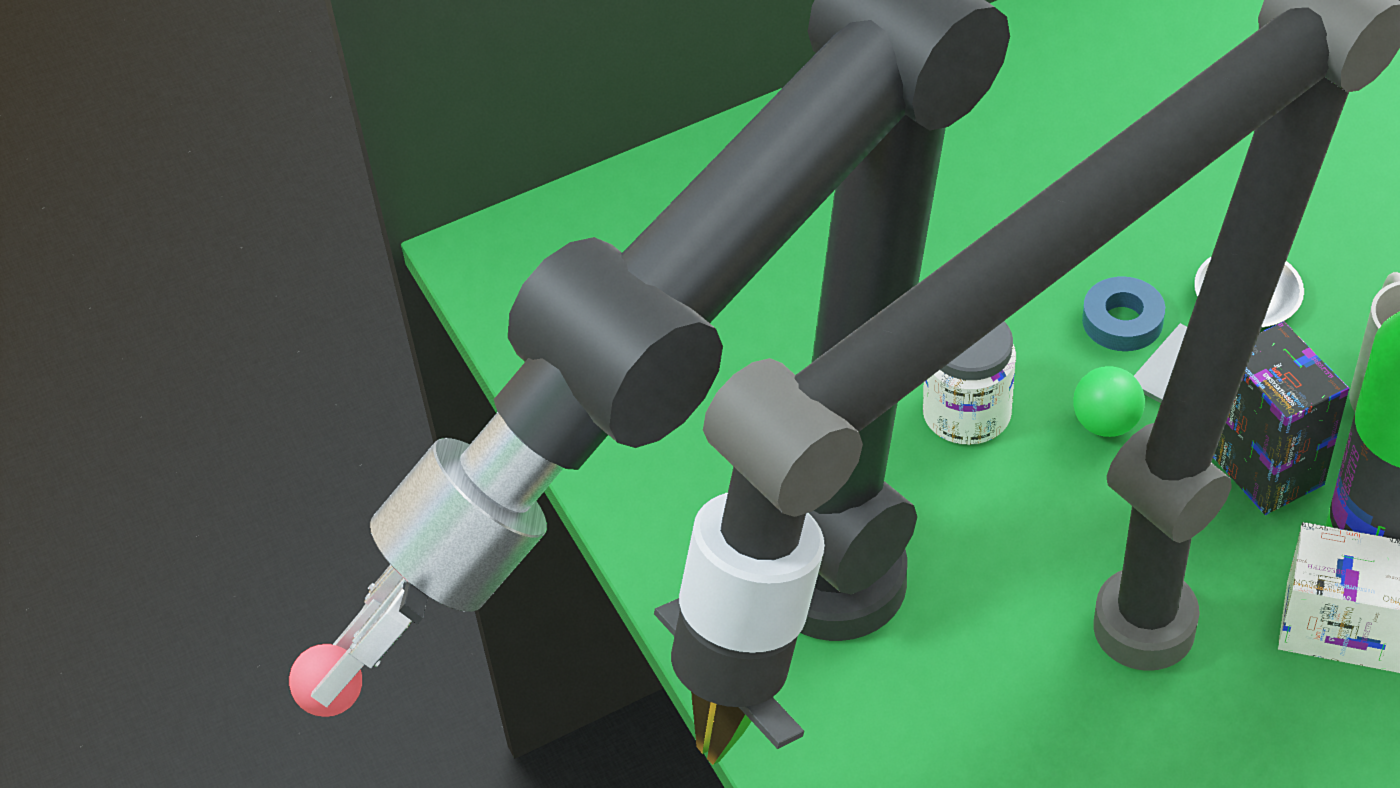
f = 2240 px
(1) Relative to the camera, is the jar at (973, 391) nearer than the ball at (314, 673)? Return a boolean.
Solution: false
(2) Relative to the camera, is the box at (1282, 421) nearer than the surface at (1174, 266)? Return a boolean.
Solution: true
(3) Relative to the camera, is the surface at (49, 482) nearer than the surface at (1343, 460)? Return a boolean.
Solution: false
